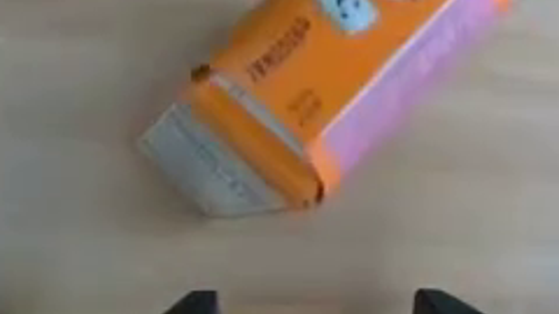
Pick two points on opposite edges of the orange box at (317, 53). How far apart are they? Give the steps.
Actual size ≈ 3.9 cm
Edge pixels: (264, 2), (393, 126)
Size in pixels = √((393 − 264)² + (126 − 2)²) = 179 px
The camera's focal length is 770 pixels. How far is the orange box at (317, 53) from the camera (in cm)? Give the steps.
Distance from the camera = focal length × actual size ÷ size in pixels = 770 × 3.9 ÷ 179 = 16.8 cm
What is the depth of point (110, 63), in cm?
27.5
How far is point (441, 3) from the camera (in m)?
0.17
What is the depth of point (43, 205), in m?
0.27
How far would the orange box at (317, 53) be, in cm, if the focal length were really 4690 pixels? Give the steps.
Distance from the camera = focal length × actual size ÷ size in pixels = 4690 × 3.9 ÷ 179 = 102.2 cm
